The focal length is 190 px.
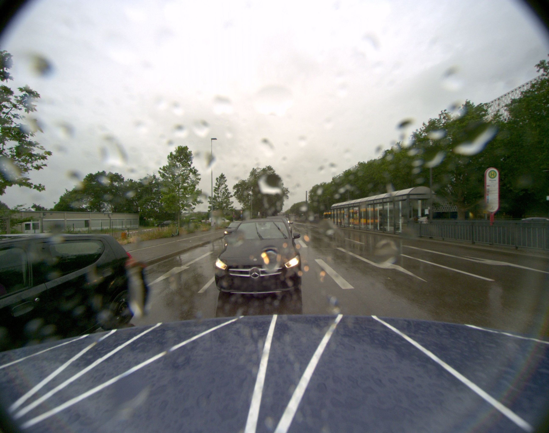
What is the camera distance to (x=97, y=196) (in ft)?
180

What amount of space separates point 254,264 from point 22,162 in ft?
34.0

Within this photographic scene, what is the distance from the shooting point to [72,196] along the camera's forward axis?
55.0 meters

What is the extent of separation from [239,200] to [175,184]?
1681 inches

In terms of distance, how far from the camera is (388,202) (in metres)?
14.2

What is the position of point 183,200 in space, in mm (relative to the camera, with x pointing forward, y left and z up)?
(18249, 8709, 1683)

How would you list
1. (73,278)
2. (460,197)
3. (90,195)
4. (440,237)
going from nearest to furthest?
(73,278)
(440,237)
(460,197)
(90,195)

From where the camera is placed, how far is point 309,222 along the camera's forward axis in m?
46.9

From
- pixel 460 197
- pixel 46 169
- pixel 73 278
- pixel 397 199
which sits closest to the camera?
pixel 73 278

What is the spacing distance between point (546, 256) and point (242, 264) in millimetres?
9436

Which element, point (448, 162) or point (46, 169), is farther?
point (448, 162)

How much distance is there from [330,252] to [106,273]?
7.82 meters

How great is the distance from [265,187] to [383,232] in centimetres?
4297

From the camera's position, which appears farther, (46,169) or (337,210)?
(337,210)

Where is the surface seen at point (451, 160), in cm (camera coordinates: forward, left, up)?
(2787, -2541, 842)

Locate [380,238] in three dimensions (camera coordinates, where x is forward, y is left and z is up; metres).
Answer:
(13.17, -7.20, -1.35)

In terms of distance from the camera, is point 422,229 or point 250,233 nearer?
point 250,233

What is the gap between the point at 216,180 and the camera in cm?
3043

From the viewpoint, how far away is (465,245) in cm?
846

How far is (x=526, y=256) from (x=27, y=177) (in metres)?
18.1

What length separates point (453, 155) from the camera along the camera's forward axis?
27893 millimetres

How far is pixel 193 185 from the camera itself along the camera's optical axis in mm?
19744

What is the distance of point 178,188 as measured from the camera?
18806 mm
